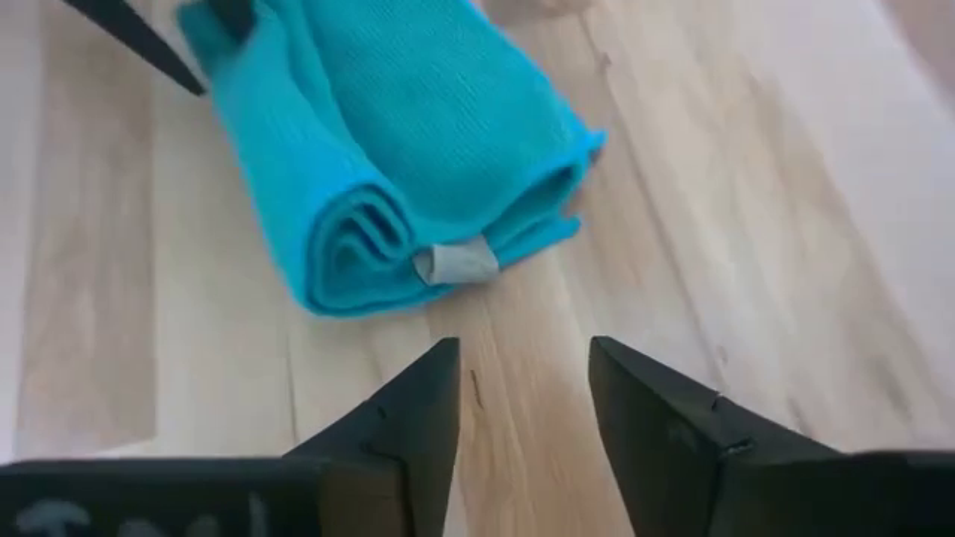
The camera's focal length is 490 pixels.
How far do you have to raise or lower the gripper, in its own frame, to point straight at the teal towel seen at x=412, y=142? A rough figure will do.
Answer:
Up 4 centimeters.
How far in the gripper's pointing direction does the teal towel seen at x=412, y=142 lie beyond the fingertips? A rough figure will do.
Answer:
Approximately 5 centimeters.
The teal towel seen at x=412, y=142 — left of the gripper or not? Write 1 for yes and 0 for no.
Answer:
1
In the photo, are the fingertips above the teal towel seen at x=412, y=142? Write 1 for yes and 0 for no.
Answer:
0.
